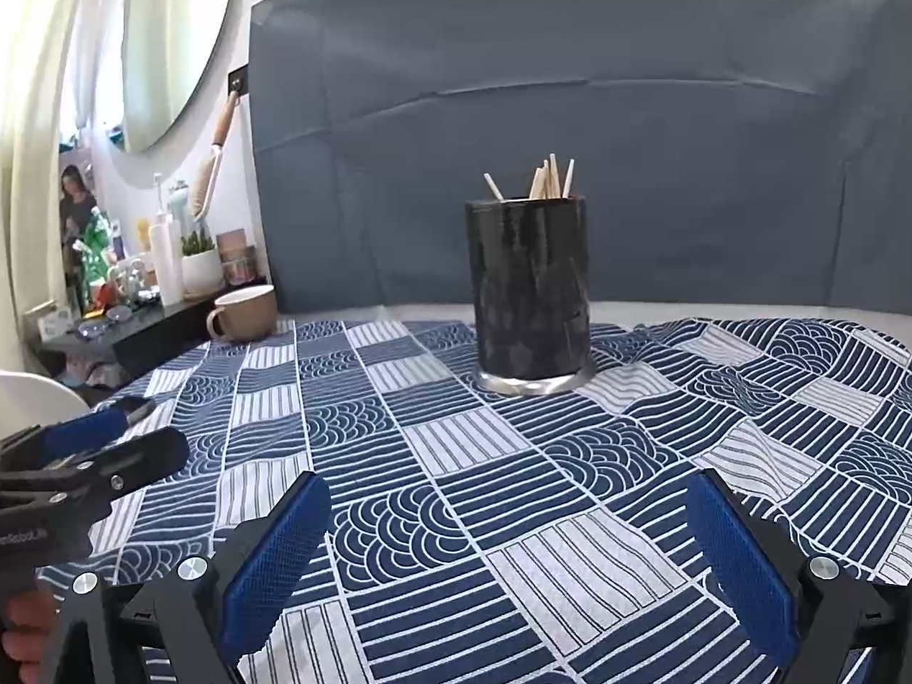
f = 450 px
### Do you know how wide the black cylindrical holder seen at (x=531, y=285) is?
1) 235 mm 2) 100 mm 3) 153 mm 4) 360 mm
2) 100 mm

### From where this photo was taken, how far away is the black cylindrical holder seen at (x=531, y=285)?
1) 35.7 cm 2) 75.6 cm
1) 35.7 cm

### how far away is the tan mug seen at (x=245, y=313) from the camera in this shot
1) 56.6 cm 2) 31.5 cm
1) 56.6 cm

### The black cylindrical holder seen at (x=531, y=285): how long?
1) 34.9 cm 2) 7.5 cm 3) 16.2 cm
3) 16.2 cm

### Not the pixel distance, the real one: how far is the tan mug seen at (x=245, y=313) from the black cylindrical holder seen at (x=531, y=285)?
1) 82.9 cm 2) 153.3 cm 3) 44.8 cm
3) 44.8 cm

